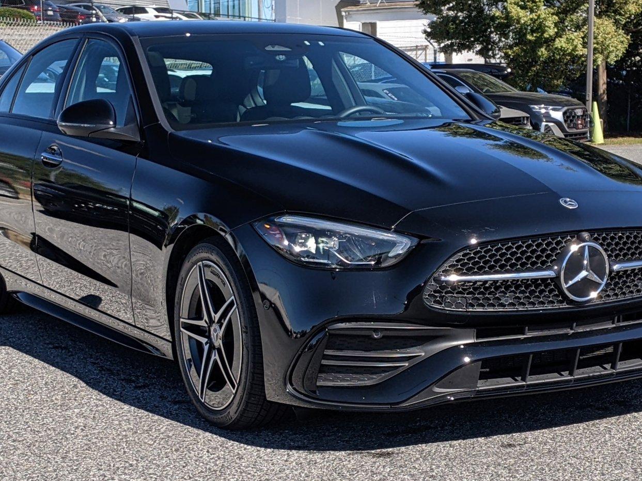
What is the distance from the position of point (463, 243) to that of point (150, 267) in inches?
55.0

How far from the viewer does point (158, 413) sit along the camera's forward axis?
15.2ft

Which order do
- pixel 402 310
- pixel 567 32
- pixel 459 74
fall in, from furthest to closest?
pixel 567 32, pixel 459 74, pixel 402 310

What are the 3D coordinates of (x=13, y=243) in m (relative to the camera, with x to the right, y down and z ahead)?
(-1.58, 0.01, 5.94)

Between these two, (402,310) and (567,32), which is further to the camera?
(567,32)

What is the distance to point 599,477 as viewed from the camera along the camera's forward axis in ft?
12.4

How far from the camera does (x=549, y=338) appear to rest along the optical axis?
3.92 metres

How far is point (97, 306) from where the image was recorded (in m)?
5.16

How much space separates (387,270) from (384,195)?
304mm

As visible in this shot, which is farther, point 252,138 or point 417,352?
point 252,138

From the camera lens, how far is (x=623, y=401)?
464cm

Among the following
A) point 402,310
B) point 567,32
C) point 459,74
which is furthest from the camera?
point 567,32

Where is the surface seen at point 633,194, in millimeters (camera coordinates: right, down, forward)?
(1172, -173, 4302)

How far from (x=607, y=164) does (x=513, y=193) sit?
0.76 m

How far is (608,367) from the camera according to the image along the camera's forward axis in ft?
13.3

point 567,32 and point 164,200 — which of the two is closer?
point 164,200

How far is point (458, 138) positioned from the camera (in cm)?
476

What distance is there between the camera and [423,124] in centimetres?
511

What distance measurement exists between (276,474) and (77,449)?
2.64ft

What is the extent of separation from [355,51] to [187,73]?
0.99 metres

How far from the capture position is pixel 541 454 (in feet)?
13.1

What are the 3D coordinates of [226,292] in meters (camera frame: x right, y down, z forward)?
(-0.34, 0.19, 4.18)

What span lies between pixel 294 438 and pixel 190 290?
2.25 feet
